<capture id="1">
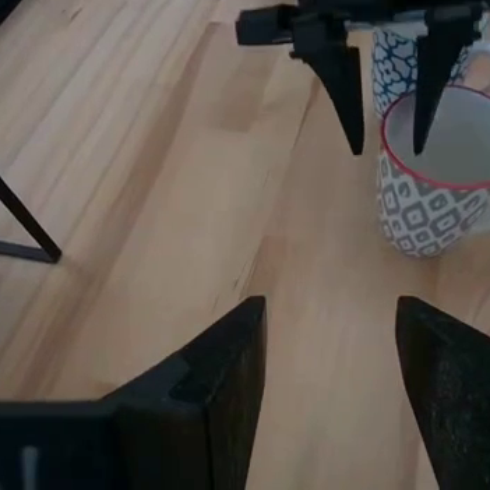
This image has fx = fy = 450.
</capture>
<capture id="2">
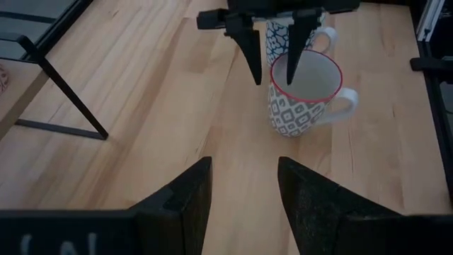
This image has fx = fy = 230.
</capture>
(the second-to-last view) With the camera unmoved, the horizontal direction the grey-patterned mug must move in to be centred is left.
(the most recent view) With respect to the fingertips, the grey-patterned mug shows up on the right side of the frame.
